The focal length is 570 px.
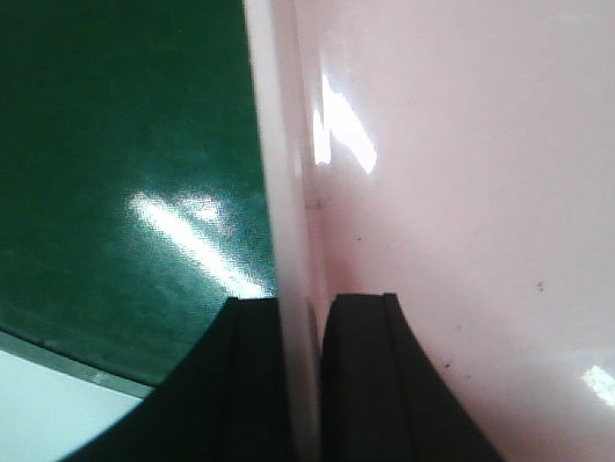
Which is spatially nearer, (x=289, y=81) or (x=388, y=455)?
(x=388, y=455)

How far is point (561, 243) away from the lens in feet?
0.623

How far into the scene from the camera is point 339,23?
18.2 centimetres

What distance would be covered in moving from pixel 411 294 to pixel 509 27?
9.2cm

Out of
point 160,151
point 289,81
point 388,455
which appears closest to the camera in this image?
point 388,455

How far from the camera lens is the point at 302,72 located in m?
0.180

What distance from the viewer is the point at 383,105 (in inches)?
7.30

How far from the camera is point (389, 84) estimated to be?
0.185m

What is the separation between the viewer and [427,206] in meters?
0.191

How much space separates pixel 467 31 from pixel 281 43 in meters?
0.062

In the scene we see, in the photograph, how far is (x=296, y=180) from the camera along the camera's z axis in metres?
0.176

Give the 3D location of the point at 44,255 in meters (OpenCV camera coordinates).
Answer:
(-0.119, 0.011, 0.266)

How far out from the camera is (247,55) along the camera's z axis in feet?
0.730

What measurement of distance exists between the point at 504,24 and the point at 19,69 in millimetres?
225

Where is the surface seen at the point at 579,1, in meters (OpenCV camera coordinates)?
(0.087, -0.073, 0.180)

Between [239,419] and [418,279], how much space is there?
121 millimetres

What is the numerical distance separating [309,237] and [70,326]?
13.5 cm

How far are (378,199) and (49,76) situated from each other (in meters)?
0.184

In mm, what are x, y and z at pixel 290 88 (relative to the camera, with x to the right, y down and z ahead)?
(-5, -44, 174)

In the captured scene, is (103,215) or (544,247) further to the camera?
(103,215)

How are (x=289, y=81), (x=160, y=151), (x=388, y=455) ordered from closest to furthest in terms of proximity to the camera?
(x=388, y=455) → (x=289, y=81) → (x=160, y=151)

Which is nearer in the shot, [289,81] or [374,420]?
[374,420]

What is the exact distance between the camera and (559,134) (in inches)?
7.31
